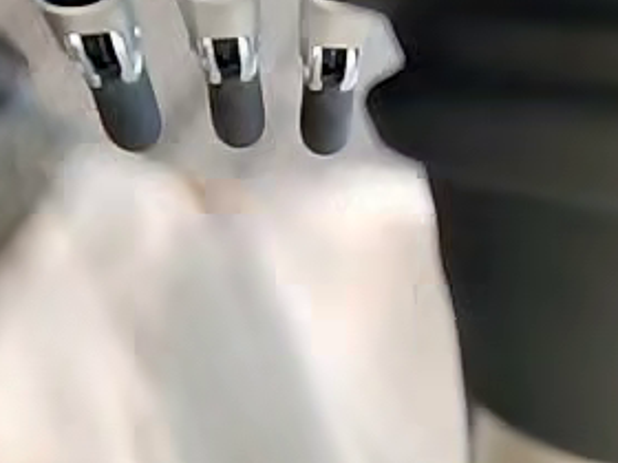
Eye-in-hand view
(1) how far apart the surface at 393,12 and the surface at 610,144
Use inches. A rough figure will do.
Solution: 1 inch.
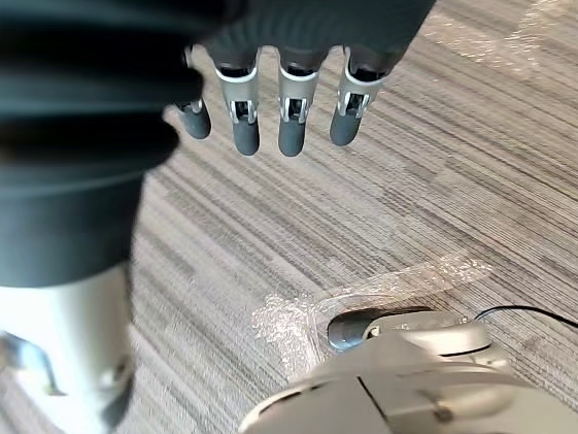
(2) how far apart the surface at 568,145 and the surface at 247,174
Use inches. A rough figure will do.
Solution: 22 inches.
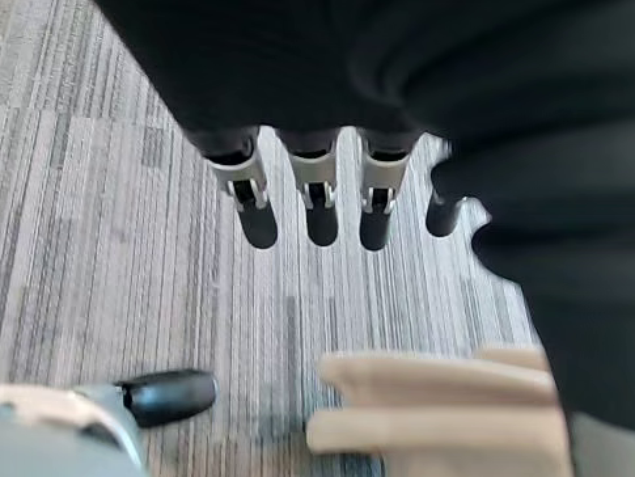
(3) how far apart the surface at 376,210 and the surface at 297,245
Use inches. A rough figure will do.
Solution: 18 inches.
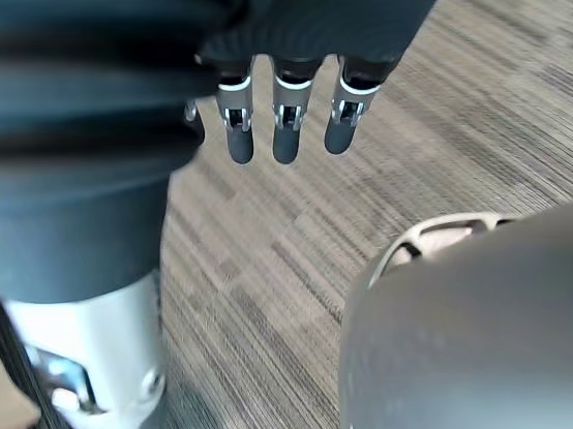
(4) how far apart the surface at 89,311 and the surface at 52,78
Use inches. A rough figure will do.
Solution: 2 inches.
